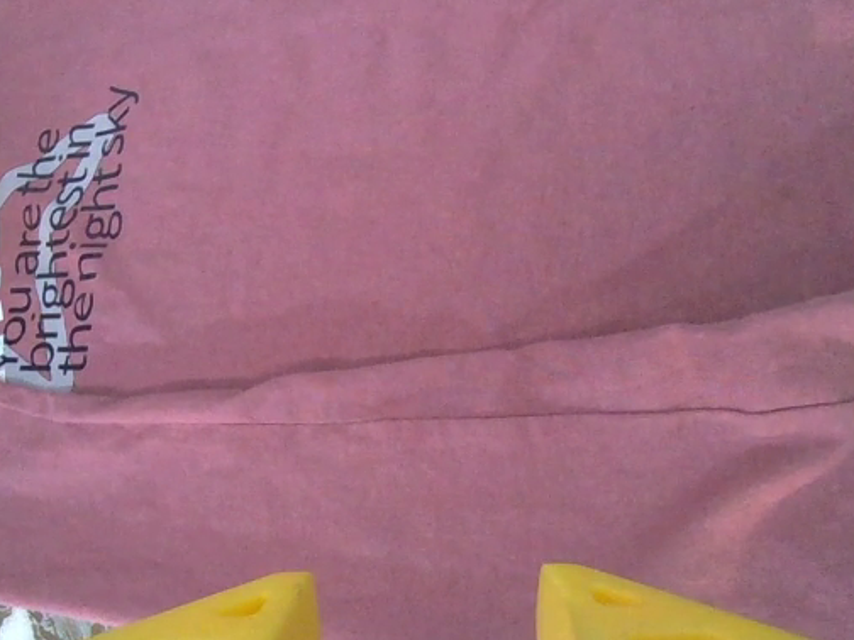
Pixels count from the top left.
How far is the maroon cloth at <338, 234> laterally from where the fingertips are in cm?
=> Looks like 3.1 cm left.
How deep is the maroon cloth at <338, 234> relative to the fingertips, in the gripper's pointing direction in cm?
=> The maroon cloth at <338, 234>: 17.3 cm.
Compute the up-down displacement of the maroon cloth at <338, 234> from the gripper's pointing axis in the tool frame. Give it in cm.
=> That's 0.5 cm up, gripper frame.
